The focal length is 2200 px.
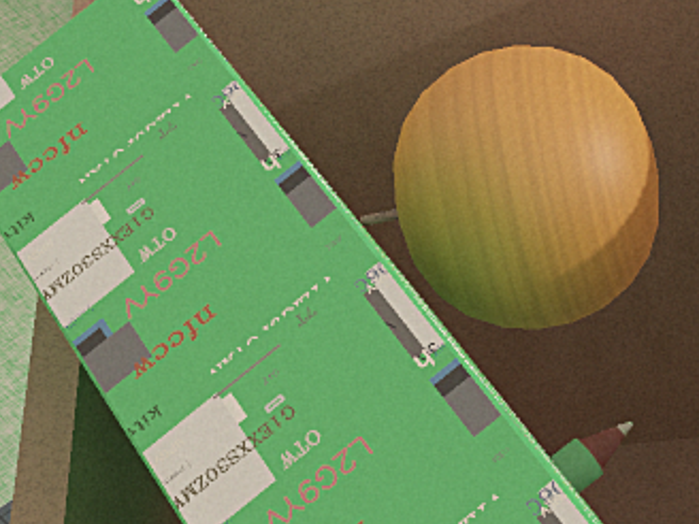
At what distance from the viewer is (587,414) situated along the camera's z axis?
71.7 cm

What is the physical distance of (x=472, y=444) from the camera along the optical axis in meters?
0.377

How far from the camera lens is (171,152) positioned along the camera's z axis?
1.441 ft

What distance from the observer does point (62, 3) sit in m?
2.469

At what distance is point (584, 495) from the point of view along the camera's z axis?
715mm

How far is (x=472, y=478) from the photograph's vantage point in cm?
37.4

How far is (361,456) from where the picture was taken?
0.385 metres

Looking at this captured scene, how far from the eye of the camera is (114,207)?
1.438 ft

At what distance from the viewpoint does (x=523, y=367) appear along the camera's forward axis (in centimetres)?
70.1
